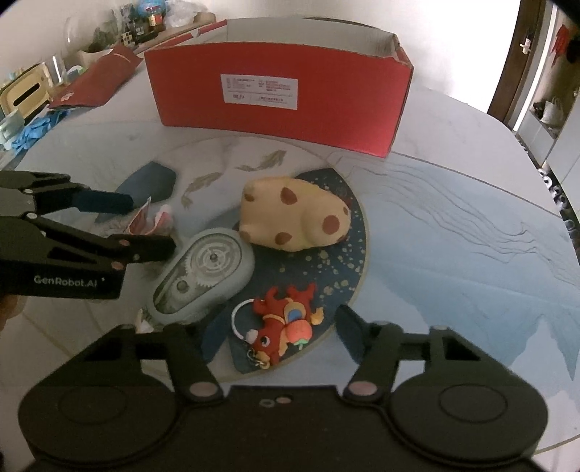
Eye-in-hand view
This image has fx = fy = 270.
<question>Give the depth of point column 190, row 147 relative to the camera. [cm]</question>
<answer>23.8 cm or so.</answer>
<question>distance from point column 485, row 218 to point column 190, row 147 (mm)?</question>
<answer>Estimated: 288 mm.</answer>
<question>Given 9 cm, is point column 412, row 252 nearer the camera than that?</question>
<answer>Nope</answer>
